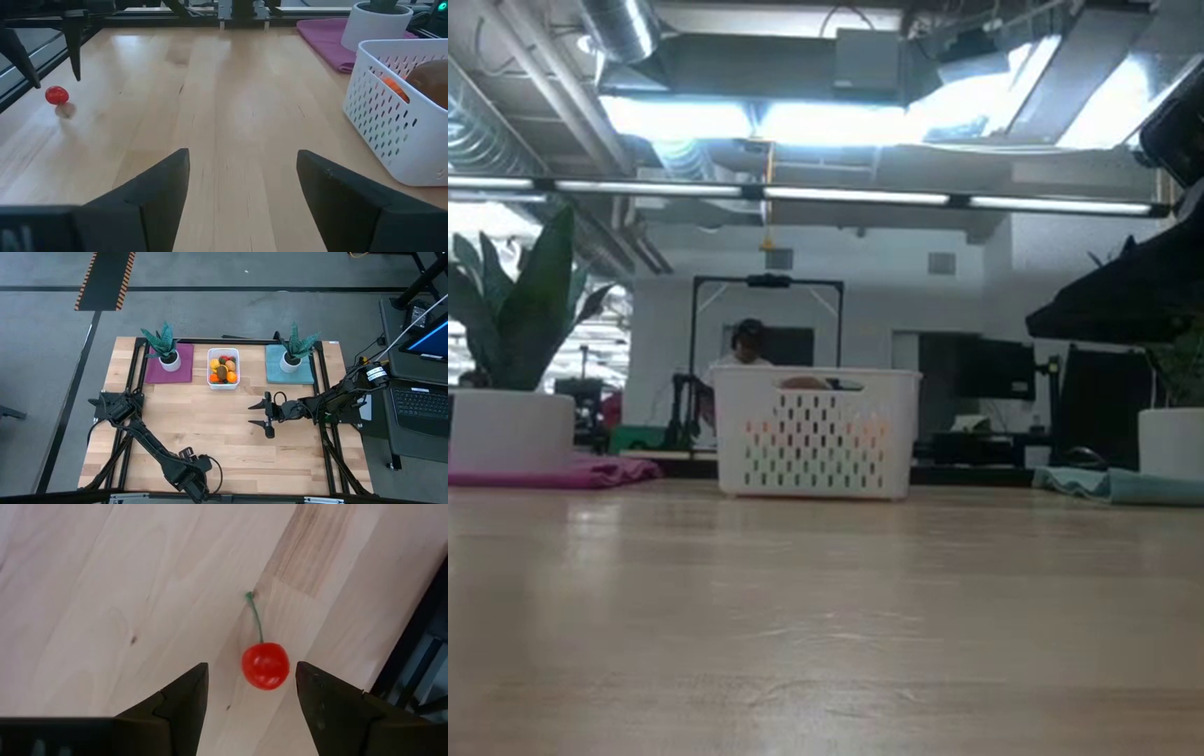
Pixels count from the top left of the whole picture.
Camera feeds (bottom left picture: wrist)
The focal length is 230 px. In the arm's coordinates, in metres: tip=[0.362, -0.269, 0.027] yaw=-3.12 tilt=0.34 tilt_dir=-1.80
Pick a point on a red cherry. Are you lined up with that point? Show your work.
Red cherry: pixel (266, 666)
Going straight down, the gripper lands at: (242, 667)
Offset right in the image ≈ 0.011 m
Offset up in the image ≈ 0.001 m
Image right, in the arm's axes = (cos(yaw), sin(yaw)) = (cos(-3.12), sin(-3.12)) = (-1.000, -0.022)
Image up, in the arm's axes = (-sin(yaw), cos(yaw)) = (0.022, -1.000)
Move = offset right × image right + offset up × image up = 0.011 × (-1.000, -0.022) + 0.001 × (0.022, -1.000) = (-0.011, -0.001) m
Target = tip + move = (0.362, -0.269) + (-0.011, -0.001) = (0.351, -0.270) m
Length of the move = √((-0.011)² + (-0.001)²) = 0.011 m
Lined up (within 0.02 m)? 0.011 < 0.02, so yes
